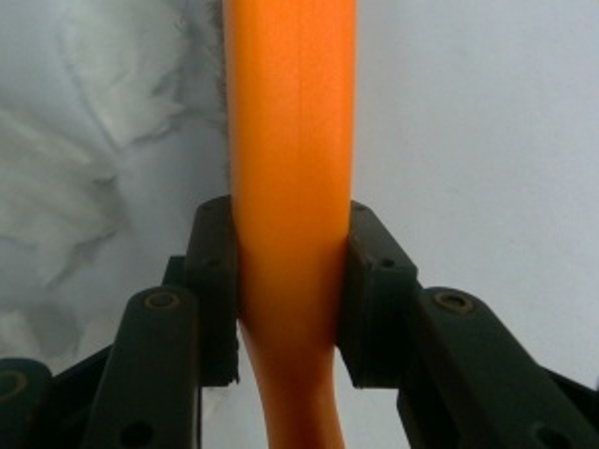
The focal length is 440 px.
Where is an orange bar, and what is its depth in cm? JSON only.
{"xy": [287, 3], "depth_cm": 7.2}
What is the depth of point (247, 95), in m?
0.077
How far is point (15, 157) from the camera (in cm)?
13.3
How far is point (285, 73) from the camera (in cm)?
7.5
